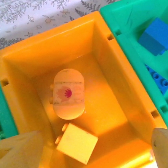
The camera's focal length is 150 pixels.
1. Verify: TCP axis passes within 5 centimeters of the orange bin at 28,59. Yes or no?
no
2. The gripper needs to line up with the yellow block at 76,143; what side-to-side move does that take in cm? Use signs: + is left.
2.2
3. In the end effector frame, what up/down move lines me up with the yellow block at 76,143 in cm? Positive means down.
6.4
4. Teleop check — nudging the hand 20 centimeters forward, would it still be short of the orange bin at 28,59? Yes or no?
no
5. How far past the fingertips, in the pointing direction, is the yellow block at 76,143 in cm?
5.2
